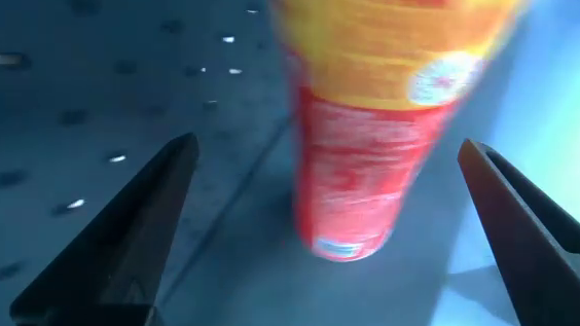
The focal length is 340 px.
The range from the camera to the point at (528, 124) is 11.2 inches.
The camera's distance to the point at (233, 133) comes out to 8.2 inches.
The z-distance from the camera to the point at (102, 221) is 3.2 inches.
The point at (100, 28) lies at a distance from the point at (230, 321) of about 6.7 inches.
Relative to the camera, the point at (100, 28) sits at a depth of 4.3 inches.
From the lens, the point at (43, 48) is about 3.9 inches away.
The distance from the point at (233, 133) to the point at (43, 48) is 4.6 inches.
